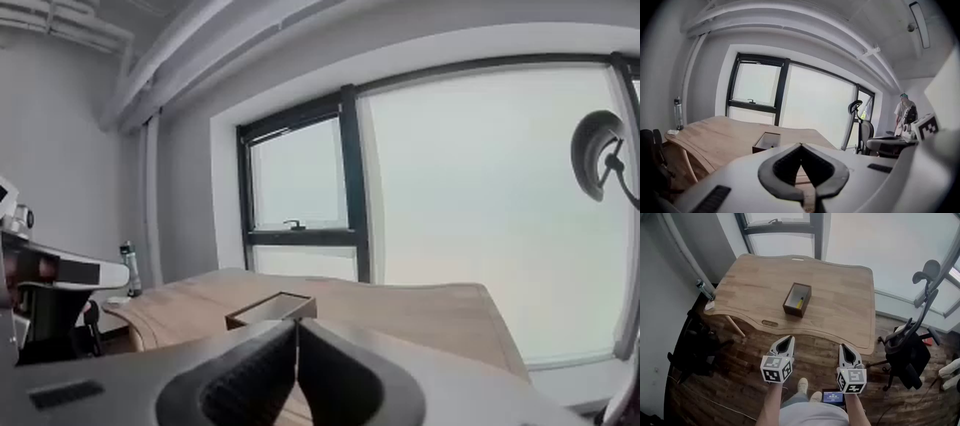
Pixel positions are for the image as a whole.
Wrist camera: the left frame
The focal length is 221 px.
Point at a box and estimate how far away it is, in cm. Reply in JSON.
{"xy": [270, 309], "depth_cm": 59.2}
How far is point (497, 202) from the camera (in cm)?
90.8
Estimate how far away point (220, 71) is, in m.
1.315
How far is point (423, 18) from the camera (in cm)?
73.7
